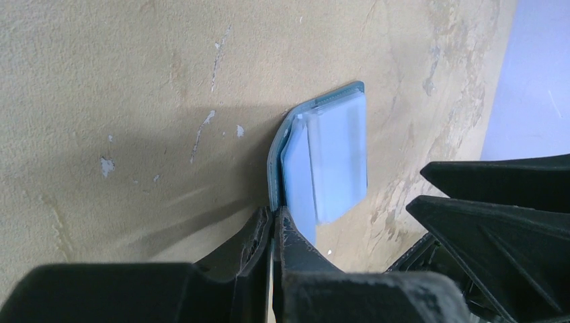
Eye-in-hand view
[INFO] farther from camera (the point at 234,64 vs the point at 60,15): the point at 234,64
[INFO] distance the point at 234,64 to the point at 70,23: 7.3 centimeters
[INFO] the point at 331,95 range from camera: 21.6 centimeters
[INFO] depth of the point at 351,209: 28.8 centimeters
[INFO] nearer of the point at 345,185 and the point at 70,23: the point at 70,23
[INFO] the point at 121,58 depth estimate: 12.0 centimeters
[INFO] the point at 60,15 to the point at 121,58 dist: 2.3 centimeters
